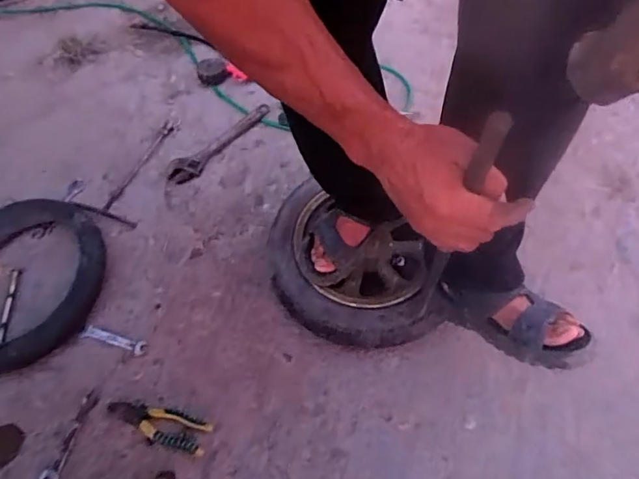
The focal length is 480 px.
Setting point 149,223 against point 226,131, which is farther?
point 226,131

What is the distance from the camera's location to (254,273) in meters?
0.993

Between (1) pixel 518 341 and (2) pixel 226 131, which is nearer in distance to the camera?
(1) pixel 518 341

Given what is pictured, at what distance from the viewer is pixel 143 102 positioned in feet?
4.220

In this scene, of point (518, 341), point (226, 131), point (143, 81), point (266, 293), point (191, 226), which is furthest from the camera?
point (143, 81)

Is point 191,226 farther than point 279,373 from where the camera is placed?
Yes

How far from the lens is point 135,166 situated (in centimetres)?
117.8

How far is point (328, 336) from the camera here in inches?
35.90

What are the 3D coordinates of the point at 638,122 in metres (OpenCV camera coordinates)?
(0.747, -0.274, 1.137)

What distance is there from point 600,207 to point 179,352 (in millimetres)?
918

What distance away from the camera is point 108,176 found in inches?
45.50

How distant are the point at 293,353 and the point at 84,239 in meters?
0.516

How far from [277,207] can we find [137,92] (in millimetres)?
558

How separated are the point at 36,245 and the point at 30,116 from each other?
0.405m

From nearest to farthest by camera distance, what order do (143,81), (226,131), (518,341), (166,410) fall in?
(518,341) → (166,410) → (226,131) → (143,81)

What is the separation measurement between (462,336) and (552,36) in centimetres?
53.1

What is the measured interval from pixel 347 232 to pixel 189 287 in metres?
0.369

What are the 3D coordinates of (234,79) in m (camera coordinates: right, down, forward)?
(-0.217, -0.410, 1.238)

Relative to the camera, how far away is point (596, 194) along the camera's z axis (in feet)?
3.462

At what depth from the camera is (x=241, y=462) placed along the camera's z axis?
2.745 ft

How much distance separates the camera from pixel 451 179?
38.3 centimetres

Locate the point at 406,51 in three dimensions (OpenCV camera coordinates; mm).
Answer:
(238, -516, 1327)

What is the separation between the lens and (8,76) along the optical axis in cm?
137.1
